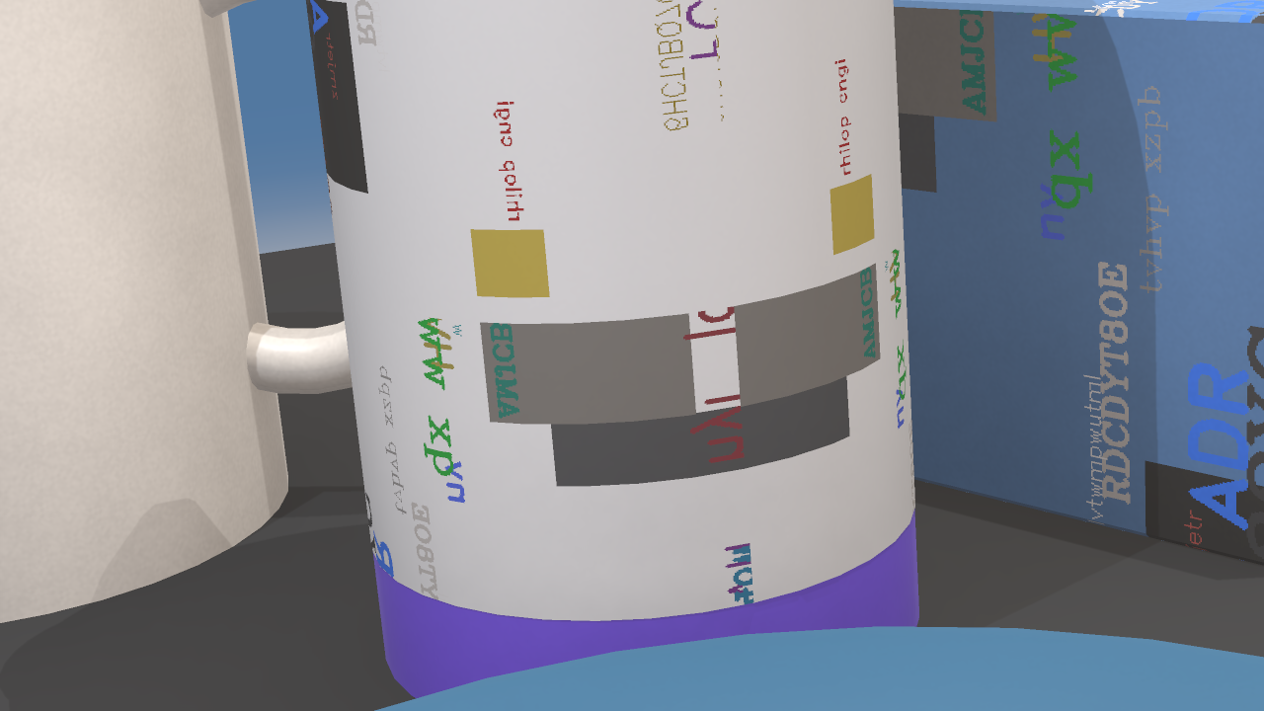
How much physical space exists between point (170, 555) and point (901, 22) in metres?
0.128

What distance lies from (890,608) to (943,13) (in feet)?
0.283

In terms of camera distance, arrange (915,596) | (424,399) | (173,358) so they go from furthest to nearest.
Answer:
(173,358)
(915,596)
(424,399)

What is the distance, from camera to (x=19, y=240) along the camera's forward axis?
0.284 meters

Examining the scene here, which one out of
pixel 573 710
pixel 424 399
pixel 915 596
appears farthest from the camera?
pixel 915 596

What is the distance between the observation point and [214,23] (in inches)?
12.19

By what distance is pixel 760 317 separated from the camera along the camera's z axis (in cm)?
23.5

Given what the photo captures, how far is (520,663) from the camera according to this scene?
0.807 feet

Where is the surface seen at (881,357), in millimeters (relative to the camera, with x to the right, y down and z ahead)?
(29, 0, 250)

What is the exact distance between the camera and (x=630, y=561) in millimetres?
239

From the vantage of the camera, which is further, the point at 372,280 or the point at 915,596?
the point at 915,596

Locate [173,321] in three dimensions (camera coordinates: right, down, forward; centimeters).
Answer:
(-6.5, -0.5, 30.1)

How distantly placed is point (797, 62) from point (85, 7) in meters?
0.106

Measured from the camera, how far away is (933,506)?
31.0cm

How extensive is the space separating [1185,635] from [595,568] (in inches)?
2.96

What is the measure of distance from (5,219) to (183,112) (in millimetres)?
31

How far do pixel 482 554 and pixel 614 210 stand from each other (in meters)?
0.044

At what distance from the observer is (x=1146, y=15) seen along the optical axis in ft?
0.889

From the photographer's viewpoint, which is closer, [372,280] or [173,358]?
[372,280]

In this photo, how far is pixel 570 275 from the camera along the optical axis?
0.754 ft

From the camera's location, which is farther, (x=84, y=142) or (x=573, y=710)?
(x=84, y=142)

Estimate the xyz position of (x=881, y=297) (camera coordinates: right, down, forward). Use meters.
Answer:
(0.029, -0.007, 0.248)

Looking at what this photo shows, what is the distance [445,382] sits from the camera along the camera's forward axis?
240 mm
